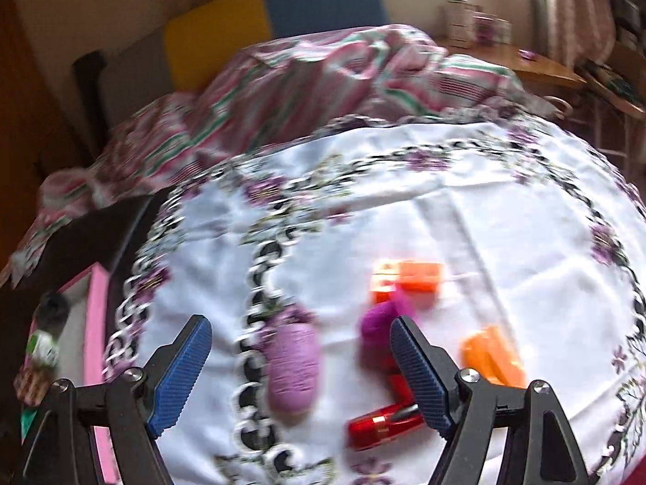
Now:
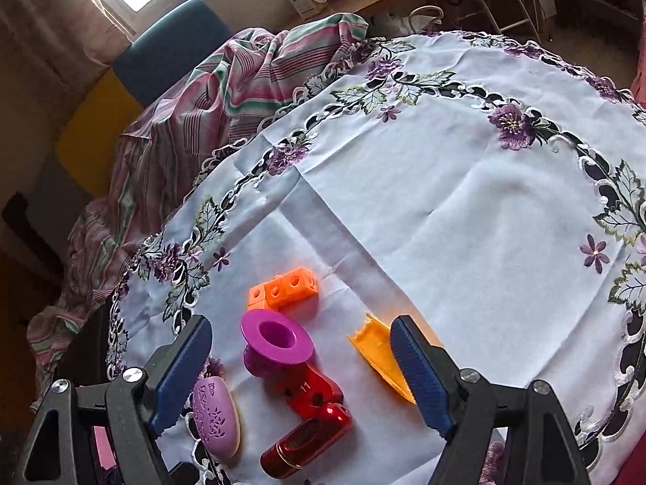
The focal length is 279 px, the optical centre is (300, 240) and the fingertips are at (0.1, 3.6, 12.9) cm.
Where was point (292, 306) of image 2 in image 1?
[413, 292]
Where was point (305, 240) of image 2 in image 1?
[435, 242]
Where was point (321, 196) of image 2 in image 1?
[460, 213]
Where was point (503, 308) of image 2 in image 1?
[561, 365]
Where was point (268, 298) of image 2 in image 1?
[401, 275]
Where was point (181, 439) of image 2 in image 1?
[222, 375]
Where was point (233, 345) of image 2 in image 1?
[335, 302]
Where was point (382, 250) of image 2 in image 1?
[498, 283]
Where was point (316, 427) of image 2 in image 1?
[413, 409]
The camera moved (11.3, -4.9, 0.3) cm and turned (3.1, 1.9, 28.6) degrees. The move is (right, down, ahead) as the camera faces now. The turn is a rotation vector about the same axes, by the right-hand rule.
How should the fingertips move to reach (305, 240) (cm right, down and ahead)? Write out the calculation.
In image 1: (435, 242)
Lens distortion: too large to triangulate
Depth ≈ 26.6 cm
Right of the camera = (x - centre x) * depth / focal length = (305 - 300) * 26.6 / 279 = 0.5 cm
Down from the camera = (y - centre y) * depth / focal length = (240 - 240) * 26.6 / 279 = 0.0 cm
Offset = (right, down, depth) - fingertips = (0.5, 0.0, 26.6) - (0.1, 3.6, 12.9) = (0.4, -3.6, 13.7) cm
If I closed now, would that point be between the fingertips? no
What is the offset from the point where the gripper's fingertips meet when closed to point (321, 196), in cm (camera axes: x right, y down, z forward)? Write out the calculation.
In image 1: (460, 213)
Lens distortion: too large to triangulate
Depth ≈ 28.3 cm
Right of the camera = (x - centre x) * depth / focal length = (321 - 300) * 28.3 / 279 = 2.1 cm
Down from the camera = (y - centre y) * depth / focal length = (196 - 240) * 28.3 / 279 = -4.5 cm
Offset = (right, down, depth) - fingertips = (2.1, -4.5, 28.3) - (0.1, 3.6, 12.9) = (2.0, -8.1, 15.4) cm
If I closed now, would that point be between the fingertips? no
